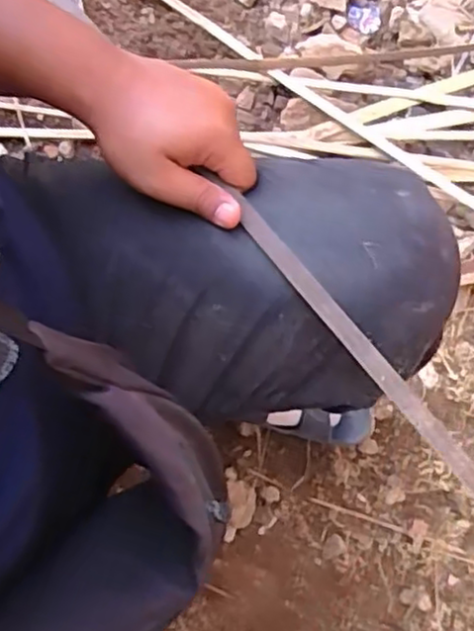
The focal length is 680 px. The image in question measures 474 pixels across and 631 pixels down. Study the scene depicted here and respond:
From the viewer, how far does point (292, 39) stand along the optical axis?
0.943 m

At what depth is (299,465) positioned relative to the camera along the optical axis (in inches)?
31.52

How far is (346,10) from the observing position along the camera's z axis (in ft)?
3.051

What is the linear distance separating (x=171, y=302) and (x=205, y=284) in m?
0.025

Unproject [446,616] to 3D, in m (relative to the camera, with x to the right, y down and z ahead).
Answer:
(0.227, 0.323, 0.760)

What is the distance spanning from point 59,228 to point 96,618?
0.768 ft

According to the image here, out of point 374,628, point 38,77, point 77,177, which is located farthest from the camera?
point 374,628

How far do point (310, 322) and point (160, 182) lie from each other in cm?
12.9

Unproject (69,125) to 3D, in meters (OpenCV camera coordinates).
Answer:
(-0.227, -0.260, 0.914)

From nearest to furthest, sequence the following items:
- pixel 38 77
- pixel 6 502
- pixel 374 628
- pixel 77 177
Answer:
pixel 6 502 < pixel 38 77 < pixel 77 177 < pixel 374 628

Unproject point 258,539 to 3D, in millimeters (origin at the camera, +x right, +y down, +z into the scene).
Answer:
(25, 248, 784)

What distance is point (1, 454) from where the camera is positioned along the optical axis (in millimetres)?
343

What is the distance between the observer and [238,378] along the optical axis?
1.477 feet

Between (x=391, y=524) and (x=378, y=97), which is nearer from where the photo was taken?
(x=391, y=524)

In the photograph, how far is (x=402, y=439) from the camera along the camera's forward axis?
80.9 cm

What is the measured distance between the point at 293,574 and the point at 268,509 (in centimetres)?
7.3

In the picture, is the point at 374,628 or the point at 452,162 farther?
the point at 452,162

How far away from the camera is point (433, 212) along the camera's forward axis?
17.24 inches

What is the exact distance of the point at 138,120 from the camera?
0.408 meters

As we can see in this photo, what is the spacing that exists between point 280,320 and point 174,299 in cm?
6.9

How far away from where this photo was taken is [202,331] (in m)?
0.438

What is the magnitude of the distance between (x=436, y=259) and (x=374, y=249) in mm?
41

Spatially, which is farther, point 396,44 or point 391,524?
point 396,44
